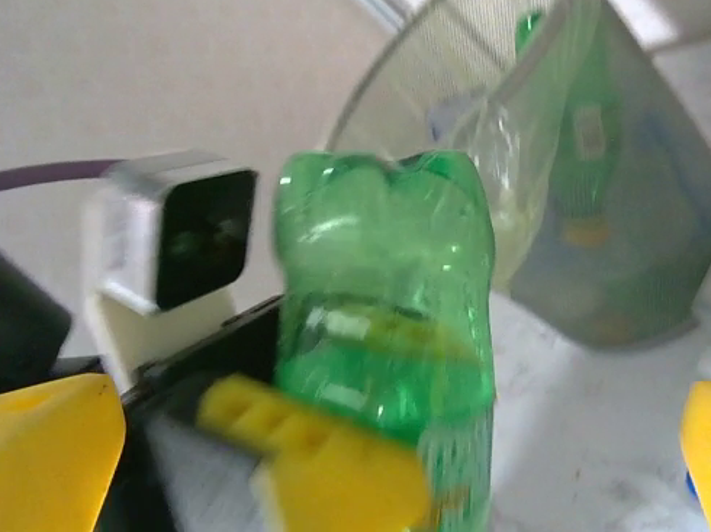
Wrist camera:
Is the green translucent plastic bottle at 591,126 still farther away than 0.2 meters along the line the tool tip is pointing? Yes
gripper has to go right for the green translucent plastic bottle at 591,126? Yes
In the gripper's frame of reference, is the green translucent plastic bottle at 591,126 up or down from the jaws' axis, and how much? 0.043 meters down
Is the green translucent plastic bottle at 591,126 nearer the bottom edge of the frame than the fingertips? No
